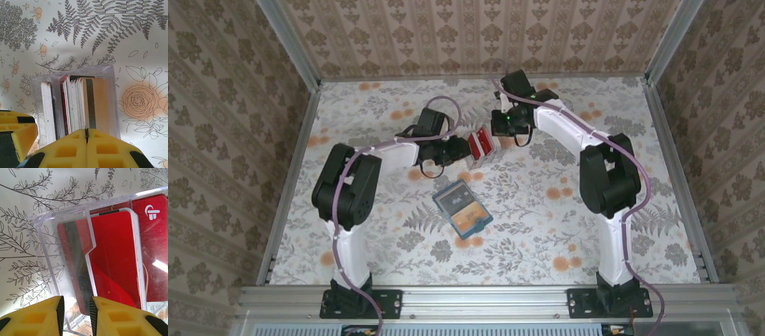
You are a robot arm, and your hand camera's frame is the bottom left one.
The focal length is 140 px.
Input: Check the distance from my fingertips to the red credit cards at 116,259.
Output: 1.5 in, roughly.
